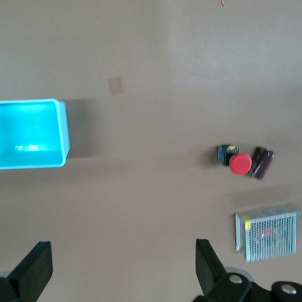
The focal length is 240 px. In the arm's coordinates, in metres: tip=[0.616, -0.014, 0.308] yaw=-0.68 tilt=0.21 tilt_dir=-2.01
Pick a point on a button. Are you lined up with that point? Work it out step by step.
Button: at (239, 163)
Where the gripper would land: (126, 140)
Gap right in the picture ≈ 0.190 m
Gap up in the picture ≈ -0.030 m
Picture right, in the arm's axes = (cos(yaw), sin(yaw)) = (cos(-0.68), sin(-0.68)) = (0.778, -0.629)
Picture up, in the arm's axes = (-sin(yaw), cos(yaw)) = (0.629, 0.778)
Move = gap right × picture right + gap up × picture up = 0.190 × (0.778, -0.629) + (-0.030) × (0.629, 0.778) = (0.129, -0.143) m
Target = tip + move = (0.616, -0.014) + (0.129, -0.143) = (0.745, -0.157) m
Distance to move = √(0.129² + (-0.143)²) = 0.193 m
Lined up (within 0.02 m)? 0.193 ≥ 0.02, so no
